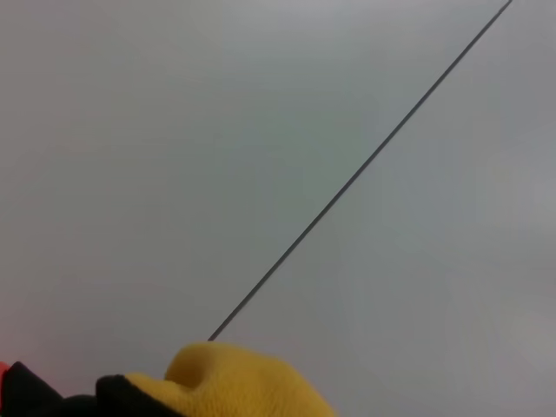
<question>The point at (122, 240) or the point at (289, 182): which one is nearer the camera?</question>
<answer>point at (122, 240)</answer>
<question>Measure the point at (478, 127) to the point at (122, 240), straight line. Measure in centimeters. Digits only.</question>
<answer>36.0</answer>
<question>Is the gap between the camera and the point at (478, 127) smaller than 92 cm? True or false?</question>
<answer>true</answer>
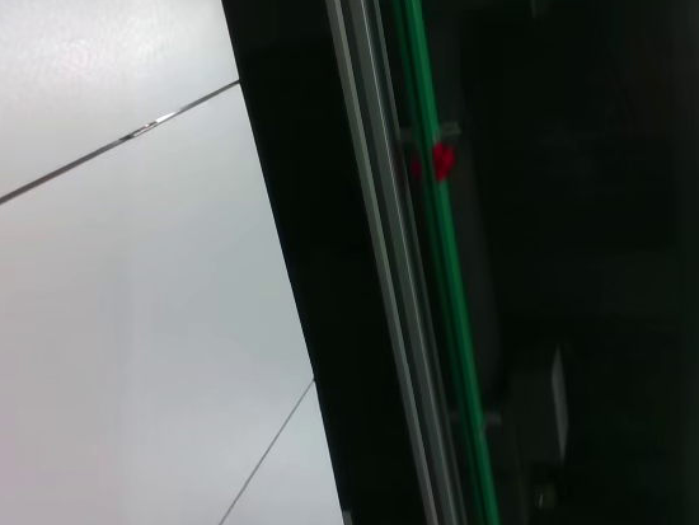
<question>The point at (118, 497) or the point at (618, 270): which one is nearer the camera?</question>
<answer>point at (118, 497)</answer>
<question>Measure the point at (118, 497) to the point at (28, 365), straight line. Measure in centimeters. Digits only.</question>
<answer>14.1</answer>
<question>Is the gap between the camera and the point at (112, 350) smaller than 110 cm? True or false?</question>
<answer>true</answer>
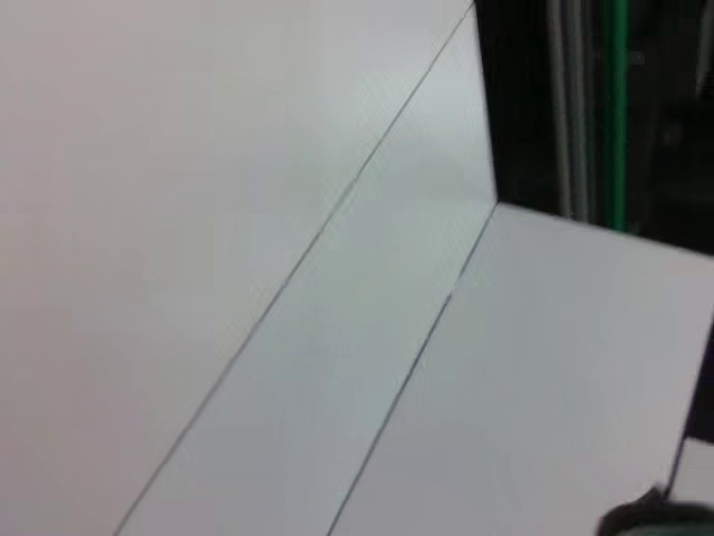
<question>The point at (546, 279) or the point at (315, 124): which one is nearer the camera?</question>
<answer>point at (315, 124)</answer>
<question>Measure the point at (234, 187) to the point at (650, 274), straight line. Measure in centimeters. Digits only.</question>
<answer>71.5</answer>
<question>Is the gap between the camera and the point at (595, 37) smaller than 390 cm? True or false?</question>
<answer>true</answer>
